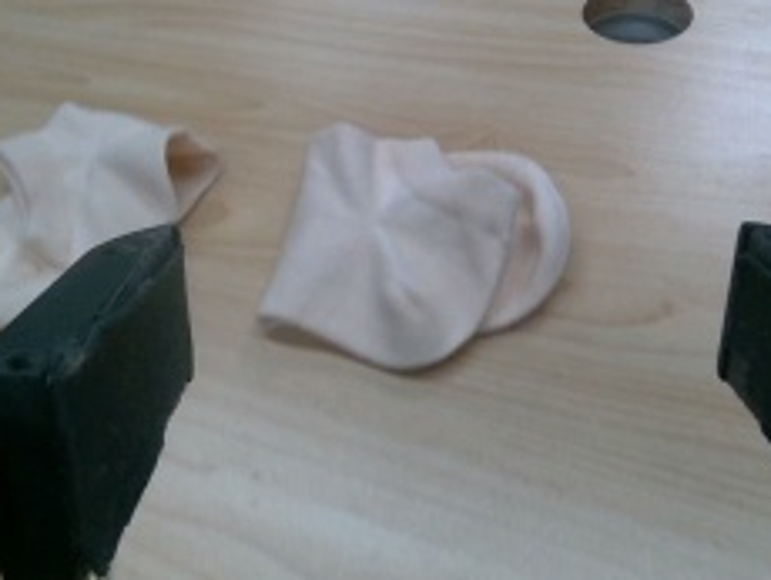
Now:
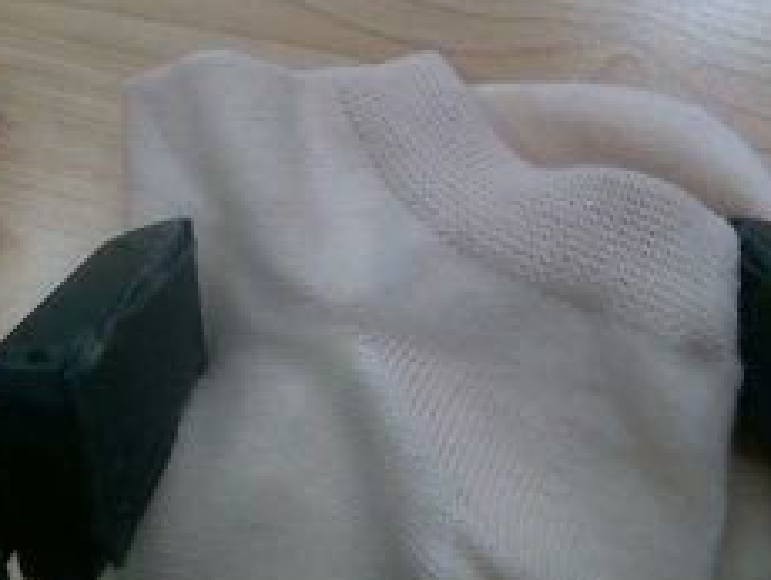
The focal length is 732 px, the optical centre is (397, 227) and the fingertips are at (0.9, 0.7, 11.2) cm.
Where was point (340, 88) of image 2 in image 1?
[391, 147]
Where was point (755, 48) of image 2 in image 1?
[549, 130]
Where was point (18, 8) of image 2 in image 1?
[226, 127]
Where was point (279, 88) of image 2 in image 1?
[367, 143]
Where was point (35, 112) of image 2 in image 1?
[237, 166]
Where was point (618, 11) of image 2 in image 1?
[493, 116]
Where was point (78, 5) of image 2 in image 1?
[254, 125]
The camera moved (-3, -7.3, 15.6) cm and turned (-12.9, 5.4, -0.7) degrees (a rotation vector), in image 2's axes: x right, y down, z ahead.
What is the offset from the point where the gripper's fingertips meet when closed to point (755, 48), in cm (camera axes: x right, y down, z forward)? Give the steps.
In image 1: (549, 130)
Lens distortion: small
Without the rotation = (549, 130) rotated by (12.9, -5.4, 0.7) degrees = (487, -41)
Parallax in x = 487 - 755 = -268 px
Pixels from centre = 487 - 397 = 90 px
Depth = (focal length * move right - pixels from centre * move ahead) / parallax = (732 * (-3) - 90 * 15.6) / (-268) = (-2196 - 1404) / (-268) = -3600 / (-268) = 13.4 cm
Right of the camera = (x - centre x) * depth / focal length = (755 - 397) * 13.4 / 732 = 6.6 cm
Down from the camera = (y - centre y) * depth / focal length = (48 - 227) * 13.4 / 732 = -3.3 cm
From the fingertips = (right, down, depth) - fingertips = (6.6, -3.3, 13.4) - (0.9, 0.7, 11.2) = (5.7, -4.0, 2.2) cm
Between the fingers? no
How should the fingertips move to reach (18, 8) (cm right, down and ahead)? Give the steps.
In image 1: (226, 127)
Lens distortion: small
Without the rotation = (226, 127) rotated by (12.9, -5.4, 0.7) degrees = (141, -58)
Parallax in x = 141 - 18 = 123 px
Pixels from centre = 141 - 397 = -256 px
Depth = (focal length * move right - pixels from centre * move ahead) / parallax = (732 * (-3) - (-256) * 15.6) / 123 = (-2196 - (-3993.6)) / 123 = 1797.6 / 123 = 14.6 cm
Right of the camera = (x - centre x) * depth / focal length = (18 - 397) * 14.6 / 732 = -7.6 cm
Down from the camera = (y - centre y) * depth / focal length = (8 - 227) * 14.6 / 732 = -4.4 cm
From the fingertips = (right, down, depth) - fingertips = (-7.6, -4.4, 14.6) - (0.9, 0.7, 11.2) = (-8.5, -5.1, 3.4) cm
Between the fingers? no
